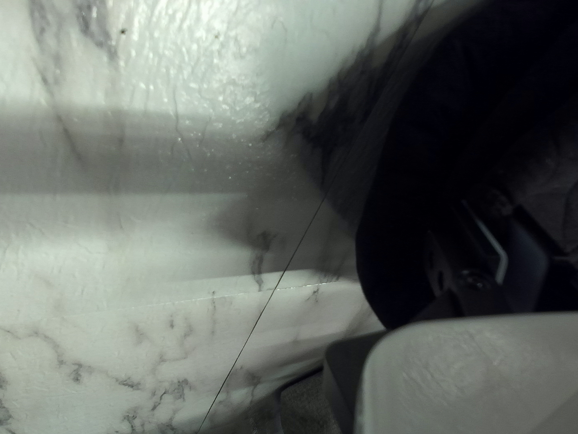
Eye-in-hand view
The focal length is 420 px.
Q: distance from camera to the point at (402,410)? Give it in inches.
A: 2.6
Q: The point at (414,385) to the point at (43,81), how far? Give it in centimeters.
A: 15.2
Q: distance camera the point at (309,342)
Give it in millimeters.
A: 426
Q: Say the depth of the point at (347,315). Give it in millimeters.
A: 408
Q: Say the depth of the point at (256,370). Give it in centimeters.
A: 43.2
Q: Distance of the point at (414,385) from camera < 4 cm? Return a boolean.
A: False
